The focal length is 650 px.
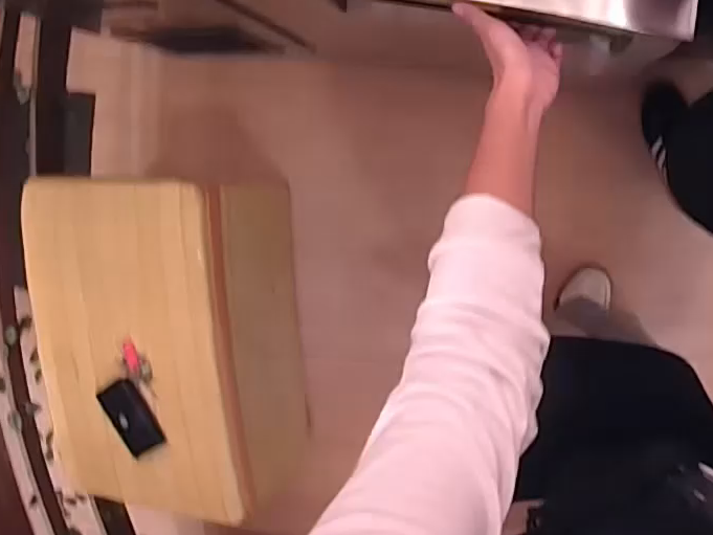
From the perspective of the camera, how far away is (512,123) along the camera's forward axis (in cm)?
47.7

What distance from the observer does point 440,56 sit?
1.06m

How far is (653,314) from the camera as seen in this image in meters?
1.15

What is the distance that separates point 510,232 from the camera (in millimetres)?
402

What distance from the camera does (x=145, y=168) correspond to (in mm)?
1406

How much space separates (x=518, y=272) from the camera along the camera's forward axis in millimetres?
389

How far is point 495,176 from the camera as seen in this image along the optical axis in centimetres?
44.8

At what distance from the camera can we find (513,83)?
19.47 inches

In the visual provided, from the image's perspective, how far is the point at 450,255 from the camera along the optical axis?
39.3cm
